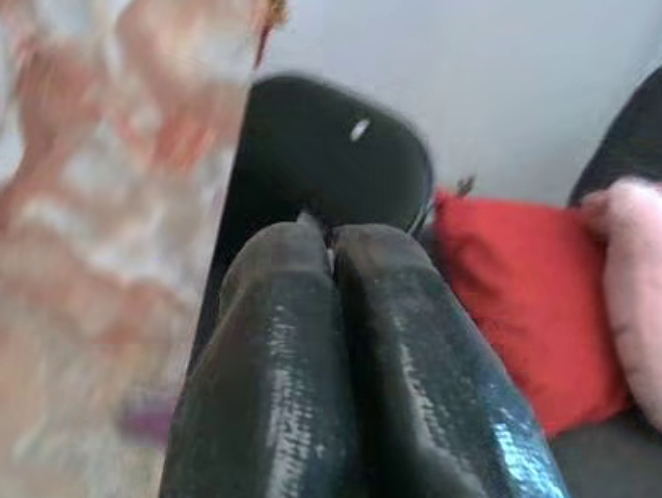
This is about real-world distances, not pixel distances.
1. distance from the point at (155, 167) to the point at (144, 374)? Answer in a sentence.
A straight line from the point at (155, 167) to the point at (144, 374) would be 14.8 centimetres long.
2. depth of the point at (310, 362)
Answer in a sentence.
The point at (310, 362) appears at a camera distance of 6.1 centimetres.
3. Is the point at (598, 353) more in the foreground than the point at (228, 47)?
no
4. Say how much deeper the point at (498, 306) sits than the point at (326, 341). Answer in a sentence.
Relative to the point at (326, 341), the point at (498, 306) is further back by 77.2 centimetres.
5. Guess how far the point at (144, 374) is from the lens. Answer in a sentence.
The camera is separated from the point at (144, 374) by 42.0 centimetres.
